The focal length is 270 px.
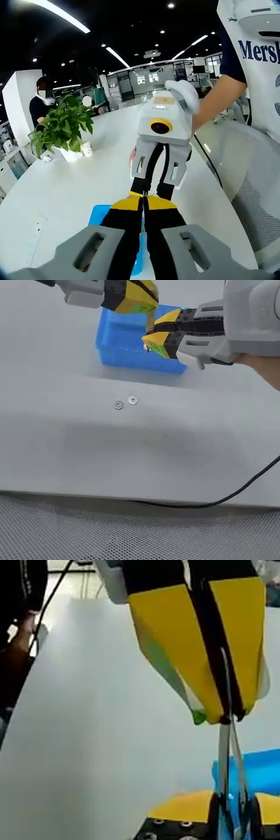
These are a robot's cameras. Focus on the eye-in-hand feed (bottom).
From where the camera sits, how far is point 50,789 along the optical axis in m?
0.26

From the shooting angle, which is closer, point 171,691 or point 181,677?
point 181,677

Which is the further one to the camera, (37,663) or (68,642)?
(68,642)

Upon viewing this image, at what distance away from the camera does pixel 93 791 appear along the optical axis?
0.26 m

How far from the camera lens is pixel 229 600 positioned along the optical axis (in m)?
0.08

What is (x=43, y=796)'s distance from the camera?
0.25m

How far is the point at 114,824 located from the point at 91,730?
5.00 inches

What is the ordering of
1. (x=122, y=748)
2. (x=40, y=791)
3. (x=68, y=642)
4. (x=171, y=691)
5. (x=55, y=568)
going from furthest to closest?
(x=55, y=568)
(x=68, y=642)
(x=171, y=691)
(x=122, y=748)
(x=40, y=791)

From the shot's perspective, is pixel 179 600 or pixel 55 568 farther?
pixel 55 568

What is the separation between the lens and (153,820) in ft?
0.30

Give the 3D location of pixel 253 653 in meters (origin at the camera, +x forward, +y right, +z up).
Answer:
(0.078, 0.035, 0.015)

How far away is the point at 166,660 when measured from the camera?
87 mm

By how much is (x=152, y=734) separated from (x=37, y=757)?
0.459 ft

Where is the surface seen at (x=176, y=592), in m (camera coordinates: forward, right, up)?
(0.088, 0.011, 0.037)

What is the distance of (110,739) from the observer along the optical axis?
0.32 meters

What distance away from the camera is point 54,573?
3775 mm

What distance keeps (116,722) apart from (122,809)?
0.401 feet

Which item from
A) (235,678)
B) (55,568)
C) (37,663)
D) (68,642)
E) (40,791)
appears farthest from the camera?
(55,568)

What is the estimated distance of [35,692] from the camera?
1.263 feet

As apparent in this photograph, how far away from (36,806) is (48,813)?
1.5cm

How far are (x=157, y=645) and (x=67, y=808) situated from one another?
0.21 m

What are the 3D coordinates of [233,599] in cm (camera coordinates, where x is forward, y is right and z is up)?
(8.4, 3.1, 3.5)
